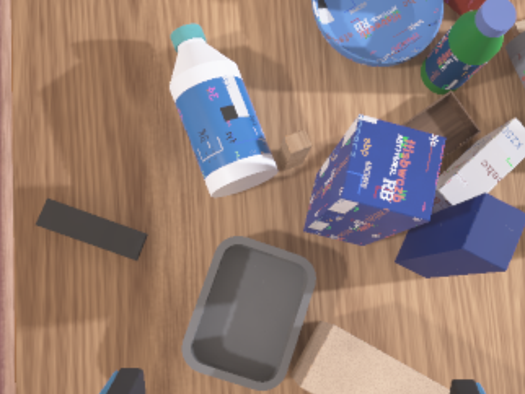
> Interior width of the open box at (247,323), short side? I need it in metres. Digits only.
0.079
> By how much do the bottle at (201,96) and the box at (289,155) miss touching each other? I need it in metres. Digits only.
0.010
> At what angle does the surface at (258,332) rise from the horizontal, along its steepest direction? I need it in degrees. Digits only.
0
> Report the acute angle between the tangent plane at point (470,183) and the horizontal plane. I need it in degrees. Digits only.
0
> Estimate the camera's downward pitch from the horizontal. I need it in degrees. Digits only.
79
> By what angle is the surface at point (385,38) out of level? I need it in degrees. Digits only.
0
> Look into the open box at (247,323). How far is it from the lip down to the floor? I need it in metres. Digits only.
0.028
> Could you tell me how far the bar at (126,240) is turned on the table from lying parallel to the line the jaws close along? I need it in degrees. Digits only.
18
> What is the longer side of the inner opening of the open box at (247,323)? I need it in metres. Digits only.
0.108
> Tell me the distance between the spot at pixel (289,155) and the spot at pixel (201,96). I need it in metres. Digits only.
0.090
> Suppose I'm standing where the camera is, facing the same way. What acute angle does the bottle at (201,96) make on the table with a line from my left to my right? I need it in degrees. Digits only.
69
